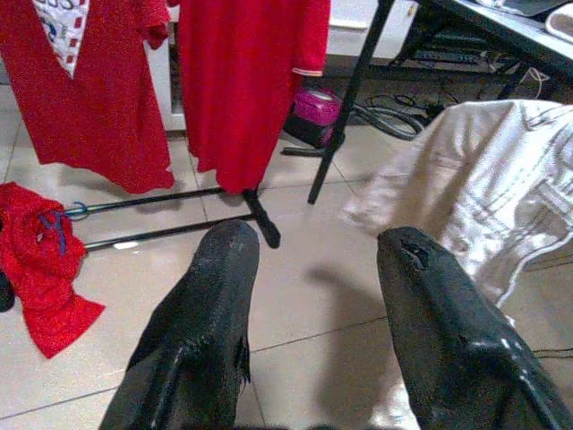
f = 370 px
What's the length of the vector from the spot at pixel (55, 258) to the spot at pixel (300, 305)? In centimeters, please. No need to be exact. Roughly 59 cm.
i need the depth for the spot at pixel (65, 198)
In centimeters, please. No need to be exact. Estimated at 101 cm.
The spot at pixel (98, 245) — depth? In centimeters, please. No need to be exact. Around 93 cm.
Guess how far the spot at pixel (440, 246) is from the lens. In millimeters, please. Roughly 82 mm from the viewpoint.
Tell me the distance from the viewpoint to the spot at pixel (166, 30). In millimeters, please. It's roughly 597 mm from the lens.
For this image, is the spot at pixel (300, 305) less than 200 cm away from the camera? yes
